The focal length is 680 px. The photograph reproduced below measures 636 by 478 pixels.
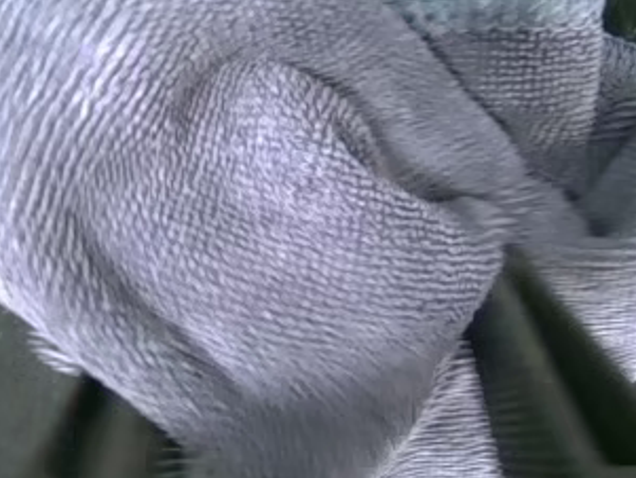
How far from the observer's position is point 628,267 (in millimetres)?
113

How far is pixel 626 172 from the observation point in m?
0.116

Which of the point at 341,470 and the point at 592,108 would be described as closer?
the point at 341,470

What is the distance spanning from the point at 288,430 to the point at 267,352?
1.1 centimetres

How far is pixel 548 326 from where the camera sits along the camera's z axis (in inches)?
3.65

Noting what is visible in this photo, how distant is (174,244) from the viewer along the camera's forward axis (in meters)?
0.080

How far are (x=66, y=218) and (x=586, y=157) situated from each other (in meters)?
0.084

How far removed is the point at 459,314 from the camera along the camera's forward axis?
93mm

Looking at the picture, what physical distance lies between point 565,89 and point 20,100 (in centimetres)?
8.2

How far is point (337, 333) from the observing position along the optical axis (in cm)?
8.6

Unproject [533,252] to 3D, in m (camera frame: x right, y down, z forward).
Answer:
(0.034, 0.002, 0.111)

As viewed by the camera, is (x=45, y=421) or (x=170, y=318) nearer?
(x=170, y=318)

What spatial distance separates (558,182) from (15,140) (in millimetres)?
85

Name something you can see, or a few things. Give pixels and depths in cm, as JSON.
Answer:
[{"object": "grey cloth", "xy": [237, 227], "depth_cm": 8.2}]

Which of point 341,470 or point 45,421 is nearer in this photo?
point 341,470

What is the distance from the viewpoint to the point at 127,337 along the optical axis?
7.9 cm

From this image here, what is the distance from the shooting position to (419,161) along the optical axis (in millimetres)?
102

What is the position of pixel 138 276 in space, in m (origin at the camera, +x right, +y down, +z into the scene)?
(-0.021, 0.004, 0.080)
